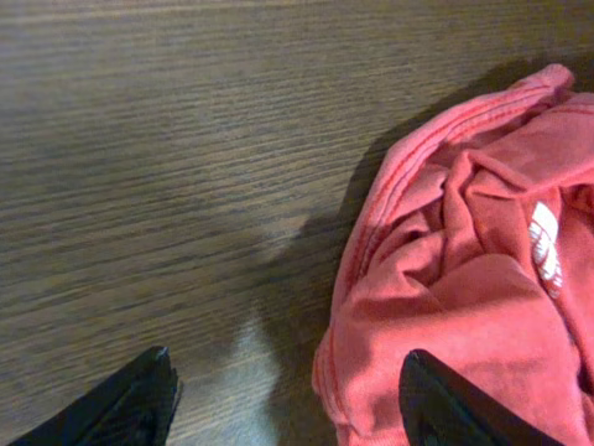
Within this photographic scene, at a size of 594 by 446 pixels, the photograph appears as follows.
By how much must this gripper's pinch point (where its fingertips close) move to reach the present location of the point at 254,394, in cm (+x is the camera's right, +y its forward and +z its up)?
(-1.1, 3.3, -2.0)

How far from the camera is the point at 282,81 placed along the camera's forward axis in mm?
154

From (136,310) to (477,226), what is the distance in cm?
11.8

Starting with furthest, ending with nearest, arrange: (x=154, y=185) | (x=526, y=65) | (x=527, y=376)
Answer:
(x=526, y=65)
(x=154, y=185)
(x=527, y=376)

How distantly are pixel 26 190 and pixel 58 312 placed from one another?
0.126 feet

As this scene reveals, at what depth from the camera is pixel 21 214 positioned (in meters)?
0.117

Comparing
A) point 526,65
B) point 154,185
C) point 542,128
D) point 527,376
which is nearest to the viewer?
point 527,376

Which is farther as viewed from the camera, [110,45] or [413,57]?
[413,57]

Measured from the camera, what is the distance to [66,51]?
0.131 meters

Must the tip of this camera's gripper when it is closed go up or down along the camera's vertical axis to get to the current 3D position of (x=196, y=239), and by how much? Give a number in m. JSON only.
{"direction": "up", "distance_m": 0.029}

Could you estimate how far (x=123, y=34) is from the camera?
0.138 meters

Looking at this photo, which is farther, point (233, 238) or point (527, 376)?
point (233, 238)

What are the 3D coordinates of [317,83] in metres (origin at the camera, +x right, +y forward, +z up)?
(0.008, 0.159, 0.055)

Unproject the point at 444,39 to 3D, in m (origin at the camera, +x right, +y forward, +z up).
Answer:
(0.068, 0.186, 0.085)

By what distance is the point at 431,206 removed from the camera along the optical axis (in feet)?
0.494

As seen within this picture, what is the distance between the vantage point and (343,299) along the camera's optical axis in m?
0.136

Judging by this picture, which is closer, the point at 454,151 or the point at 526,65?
the point at 454,151

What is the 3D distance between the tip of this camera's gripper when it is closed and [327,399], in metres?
0.025

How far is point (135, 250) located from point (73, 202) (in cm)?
2.4

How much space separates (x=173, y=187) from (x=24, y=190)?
4.4cm

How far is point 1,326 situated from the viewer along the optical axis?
4.34 inches

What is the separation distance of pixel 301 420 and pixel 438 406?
0.068 metres

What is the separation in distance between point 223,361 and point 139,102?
91 millimetres

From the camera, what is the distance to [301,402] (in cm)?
13.2

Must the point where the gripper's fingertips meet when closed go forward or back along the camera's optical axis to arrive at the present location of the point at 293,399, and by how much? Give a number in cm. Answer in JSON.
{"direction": "forward", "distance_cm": 3.7}

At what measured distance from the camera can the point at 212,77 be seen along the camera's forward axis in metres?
0.145

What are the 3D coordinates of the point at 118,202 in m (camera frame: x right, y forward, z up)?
(-0.057, 0.127, 0.007)
